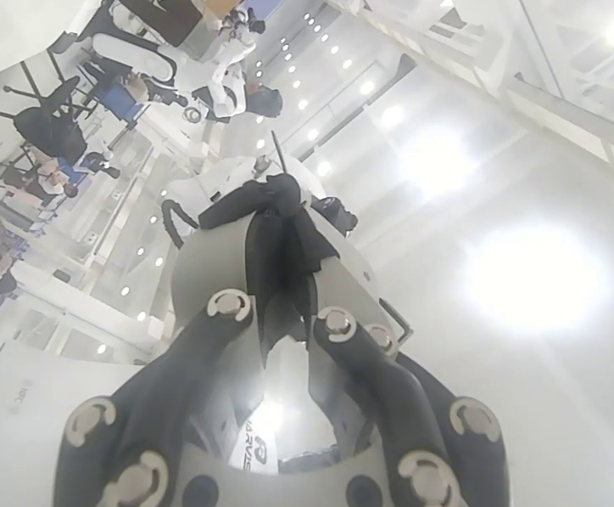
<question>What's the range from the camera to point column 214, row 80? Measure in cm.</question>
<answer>Its depth is about 214.5cm.</answer>
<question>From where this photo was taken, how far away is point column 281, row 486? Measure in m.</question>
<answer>It's 0.065m away.</answer>
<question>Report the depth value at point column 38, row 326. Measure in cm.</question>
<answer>Estimated at 456.1cm.</answer>
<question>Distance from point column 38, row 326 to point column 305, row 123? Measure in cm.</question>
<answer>Around 508.7cm, point to point.</answer>
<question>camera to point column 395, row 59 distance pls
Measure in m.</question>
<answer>It's about 6.411m away.</answer>
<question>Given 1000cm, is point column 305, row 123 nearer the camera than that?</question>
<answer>yes</answer>
